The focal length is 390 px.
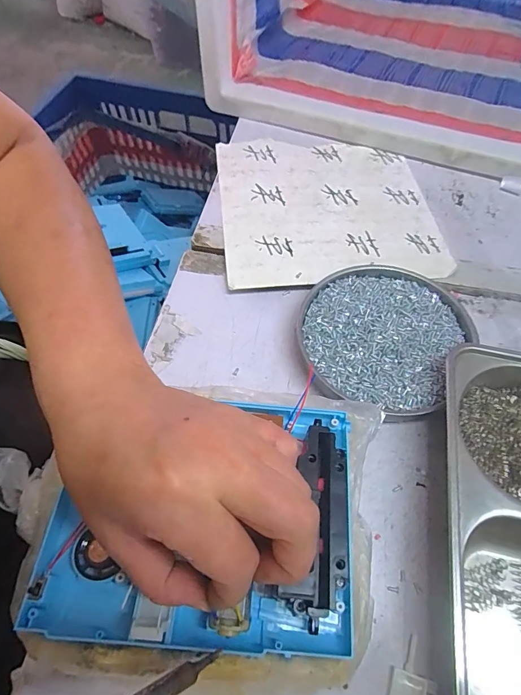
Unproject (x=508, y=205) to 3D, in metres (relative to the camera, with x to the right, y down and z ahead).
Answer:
(0.263, -0.147, 0.429)

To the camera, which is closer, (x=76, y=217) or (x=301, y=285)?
(x=76, y=217)

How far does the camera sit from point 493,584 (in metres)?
0.23

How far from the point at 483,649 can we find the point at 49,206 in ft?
1.24

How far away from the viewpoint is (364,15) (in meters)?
0.67

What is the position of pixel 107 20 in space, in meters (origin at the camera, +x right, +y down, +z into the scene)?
(-0.812, -1.721, 2.282)

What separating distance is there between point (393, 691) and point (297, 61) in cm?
64.5

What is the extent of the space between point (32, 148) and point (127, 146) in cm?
106.4

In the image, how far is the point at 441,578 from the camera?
9.14 inches

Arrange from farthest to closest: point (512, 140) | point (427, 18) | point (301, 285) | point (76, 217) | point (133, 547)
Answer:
point (427, 18)
point (512, 140)
point (301, 285)
point (76, 217)
point (133, 547)

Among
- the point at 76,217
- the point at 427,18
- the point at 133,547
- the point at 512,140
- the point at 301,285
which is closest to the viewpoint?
the point at 133,547

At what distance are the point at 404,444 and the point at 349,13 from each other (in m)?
0.71

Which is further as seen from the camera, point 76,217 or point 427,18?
point 427,18

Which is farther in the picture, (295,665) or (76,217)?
(76,217)

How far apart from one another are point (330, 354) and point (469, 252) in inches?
7.39

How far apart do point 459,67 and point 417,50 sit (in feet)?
0.22

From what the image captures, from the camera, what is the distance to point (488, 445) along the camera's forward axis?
10.22 inches

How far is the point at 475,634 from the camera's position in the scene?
0.21 m

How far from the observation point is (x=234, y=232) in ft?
1.28

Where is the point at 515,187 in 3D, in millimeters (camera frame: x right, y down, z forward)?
(275, -170, 439)

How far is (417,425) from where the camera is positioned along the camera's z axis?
28.9 centimetres

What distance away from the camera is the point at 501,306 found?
355 millimetres

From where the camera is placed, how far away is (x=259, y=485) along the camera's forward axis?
0.15m
